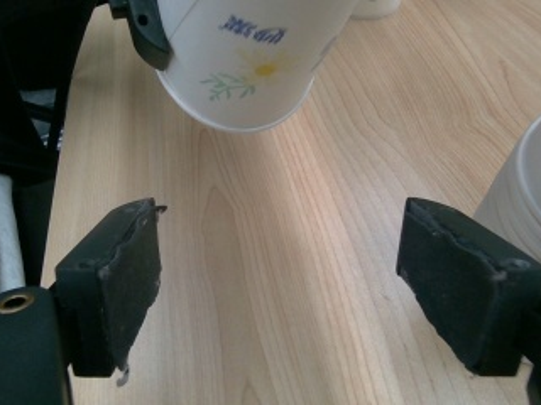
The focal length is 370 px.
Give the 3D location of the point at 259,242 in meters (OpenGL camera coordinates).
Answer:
(-0.007, -0.024, -0.226)

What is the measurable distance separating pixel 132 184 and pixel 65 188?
59 millimetres

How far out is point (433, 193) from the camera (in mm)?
226

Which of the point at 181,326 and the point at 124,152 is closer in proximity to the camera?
the point at 181,326

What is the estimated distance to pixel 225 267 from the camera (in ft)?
0.724

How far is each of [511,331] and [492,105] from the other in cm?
23.0

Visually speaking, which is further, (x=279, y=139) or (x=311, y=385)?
(x=279, y=139)

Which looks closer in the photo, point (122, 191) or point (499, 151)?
point (499, 151)

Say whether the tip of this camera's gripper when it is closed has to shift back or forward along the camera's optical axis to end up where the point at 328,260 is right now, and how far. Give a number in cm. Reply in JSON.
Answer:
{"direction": "forward", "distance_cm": 10.0}

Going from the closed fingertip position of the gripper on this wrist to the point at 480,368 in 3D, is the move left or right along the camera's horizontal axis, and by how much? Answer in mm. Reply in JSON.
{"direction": "right", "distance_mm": 38}

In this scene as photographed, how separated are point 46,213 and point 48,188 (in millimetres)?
35

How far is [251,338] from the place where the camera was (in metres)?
0.196

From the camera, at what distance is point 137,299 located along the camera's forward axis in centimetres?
8.1

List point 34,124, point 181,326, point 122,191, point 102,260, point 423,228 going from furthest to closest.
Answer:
point 34,124, point 122,191, point 181,326, point 423,228, point 102,260

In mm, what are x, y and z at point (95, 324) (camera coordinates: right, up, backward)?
(-32, -23, -66)

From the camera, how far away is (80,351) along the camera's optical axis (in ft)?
0.219

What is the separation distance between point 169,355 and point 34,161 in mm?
261

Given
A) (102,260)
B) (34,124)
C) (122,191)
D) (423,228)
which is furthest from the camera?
(34,124)

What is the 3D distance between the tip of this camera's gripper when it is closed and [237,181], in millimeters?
146

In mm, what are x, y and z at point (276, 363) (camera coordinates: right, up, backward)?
(3, -82, -187)

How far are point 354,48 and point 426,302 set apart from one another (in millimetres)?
271

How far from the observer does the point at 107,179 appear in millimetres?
275

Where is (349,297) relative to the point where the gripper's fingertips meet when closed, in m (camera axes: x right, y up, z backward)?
(0.040, -0.045, -0.087)

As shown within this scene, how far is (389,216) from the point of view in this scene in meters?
0.222

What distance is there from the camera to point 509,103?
0.254 metres

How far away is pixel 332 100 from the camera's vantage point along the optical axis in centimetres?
28.2

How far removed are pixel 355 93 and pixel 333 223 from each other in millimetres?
114
